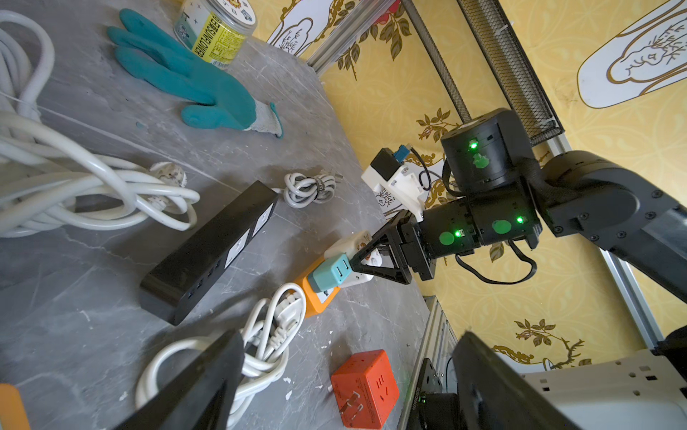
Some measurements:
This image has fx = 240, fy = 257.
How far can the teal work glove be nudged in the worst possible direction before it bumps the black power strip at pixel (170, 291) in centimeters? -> Approximately 9.4 cm.
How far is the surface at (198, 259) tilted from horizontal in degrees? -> Approximately 18°.
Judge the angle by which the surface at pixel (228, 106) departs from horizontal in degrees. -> Approximately 12°.
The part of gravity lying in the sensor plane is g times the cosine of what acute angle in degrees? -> Approximately 32°.
